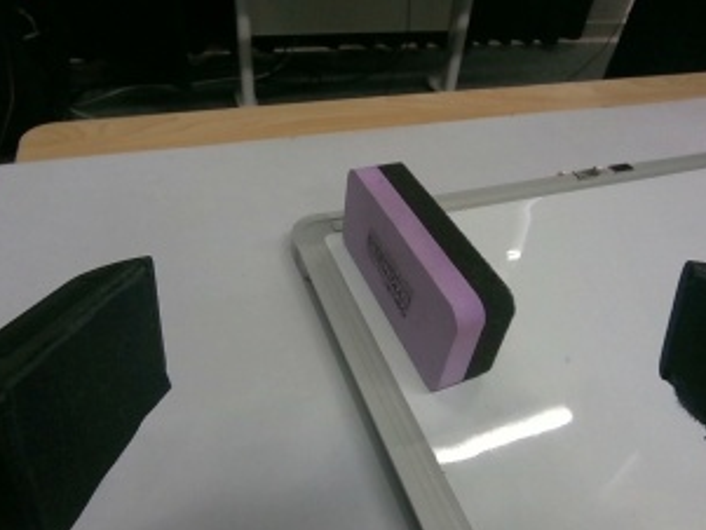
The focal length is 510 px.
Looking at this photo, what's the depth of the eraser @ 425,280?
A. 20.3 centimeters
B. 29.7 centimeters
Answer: A.
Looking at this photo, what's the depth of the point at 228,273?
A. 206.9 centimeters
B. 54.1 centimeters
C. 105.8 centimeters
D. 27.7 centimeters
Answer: D.
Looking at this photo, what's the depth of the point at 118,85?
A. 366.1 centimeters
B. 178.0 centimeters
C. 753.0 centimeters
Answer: B.
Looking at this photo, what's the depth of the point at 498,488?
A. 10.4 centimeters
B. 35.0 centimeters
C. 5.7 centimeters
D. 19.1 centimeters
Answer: D.
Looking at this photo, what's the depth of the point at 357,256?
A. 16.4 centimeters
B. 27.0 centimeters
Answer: B.
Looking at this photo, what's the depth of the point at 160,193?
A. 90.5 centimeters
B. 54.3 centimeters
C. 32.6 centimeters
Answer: C.
